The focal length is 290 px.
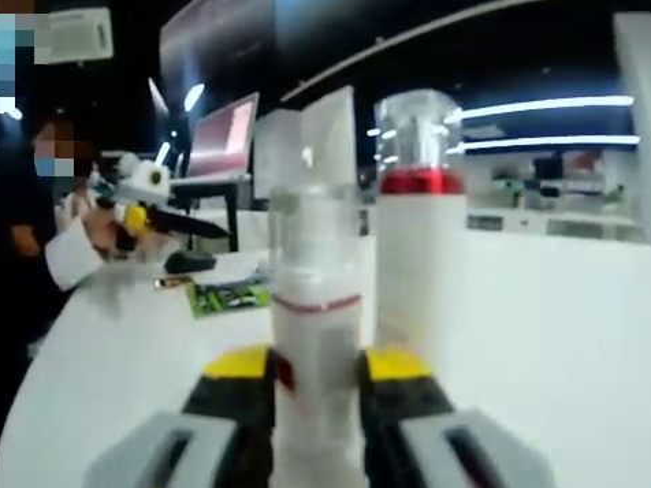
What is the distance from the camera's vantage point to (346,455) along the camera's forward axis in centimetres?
11.2

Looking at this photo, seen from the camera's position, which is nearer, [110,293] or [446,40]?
[110,293]

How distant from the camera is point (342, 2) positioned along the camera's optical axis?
2.09 meters

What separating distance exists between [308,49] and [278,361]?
3.91 m

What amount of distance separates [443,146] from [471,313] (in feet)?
0.72

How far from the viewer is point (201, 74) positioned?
2.476 feet

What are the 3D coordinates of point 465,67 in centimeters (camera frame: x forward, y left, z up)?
(312.7, -201.1, 245.1)

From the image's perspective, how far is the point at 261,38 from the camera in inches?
23.72

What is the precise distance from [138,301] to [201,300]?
9.0 centimetres

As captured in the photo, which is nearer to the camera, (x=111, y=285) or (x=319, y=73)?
(x=111, y=285)

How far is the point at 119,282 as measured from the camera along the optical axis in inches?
15.07

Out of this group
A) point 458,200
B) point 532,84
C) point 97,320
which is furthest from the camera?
point 532,84

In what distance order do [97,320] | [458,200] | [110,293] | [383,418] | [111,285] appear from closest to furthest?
[383,418] → [458,200] → [97,320] → [110,293] → [111,285]

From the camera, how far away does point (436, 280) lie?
122 mm

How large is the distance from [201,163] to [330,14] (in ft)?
8.65

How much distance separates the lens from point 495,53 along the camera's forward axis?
8.470 feet

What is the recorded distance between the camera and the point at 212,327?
26.0 centimetres

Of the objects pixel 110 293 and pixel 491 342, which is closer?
pixel 491 342

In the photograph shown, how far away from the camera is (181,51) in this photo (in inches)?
30.10

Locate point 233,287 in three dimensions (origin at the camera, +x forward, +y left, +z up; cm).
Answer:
(38.2, 12.8, -6.2)

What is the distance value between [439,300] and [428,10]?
323.4 cm

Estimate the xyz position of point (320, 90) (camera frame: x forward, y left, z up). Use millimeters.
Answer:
(4388, 73, 2604)

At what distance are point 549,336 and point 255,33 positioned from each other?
2.847 feet
